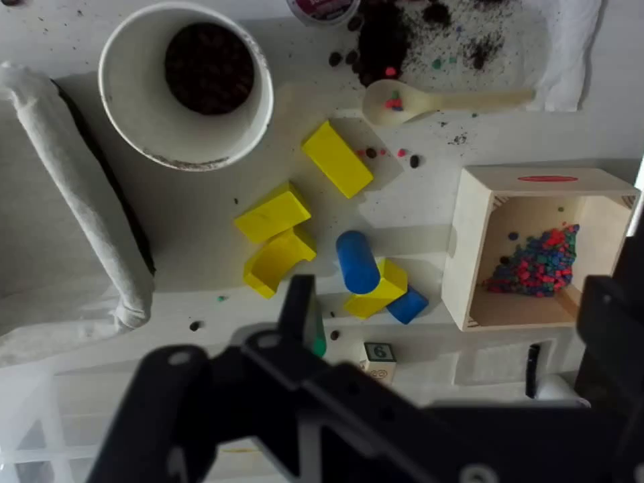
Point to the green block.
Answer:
[320, 345]

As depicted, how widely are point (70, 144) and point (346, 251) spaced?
212mm

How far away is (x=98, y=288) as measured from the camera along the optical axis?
40.1 centimetres

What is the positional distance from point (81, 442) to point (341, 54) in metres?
0.448

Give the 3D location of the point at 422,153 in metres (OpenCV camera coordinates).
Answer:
(0.086, -0.075, 0.412)

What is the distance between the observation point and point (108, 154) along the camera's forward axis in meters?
0.388

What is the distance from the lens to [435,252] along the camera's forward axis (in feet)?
1.496

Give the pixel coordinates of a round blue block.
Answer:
(357,261)

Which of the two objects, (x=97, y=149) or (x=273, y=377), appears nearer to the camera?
(x=273, y=377)

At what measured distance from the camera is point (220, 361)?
118 millimetres

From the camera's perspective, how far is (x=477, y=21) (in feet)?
1.213

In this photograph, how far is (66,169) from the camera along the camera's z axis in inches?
11.95

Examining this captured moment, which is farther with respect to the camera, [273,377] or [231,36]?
[231,36]

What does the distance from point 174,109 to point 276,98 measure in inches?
3.08

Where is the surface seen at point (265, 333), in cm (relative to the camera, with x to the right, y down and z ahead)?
(-1.3, 2.2, 11.9)

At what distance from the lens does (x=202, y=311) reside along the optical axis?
0.456 m

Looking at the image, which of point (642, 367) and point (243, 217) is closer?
point (642, 367)

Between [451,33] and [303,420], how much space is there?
1.158ft

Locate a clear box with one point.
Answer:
(64, 423)

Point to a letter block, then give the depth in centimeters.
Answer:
(380, 363), 46.9 centimeters

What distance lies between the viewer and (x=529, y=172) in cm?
41.4
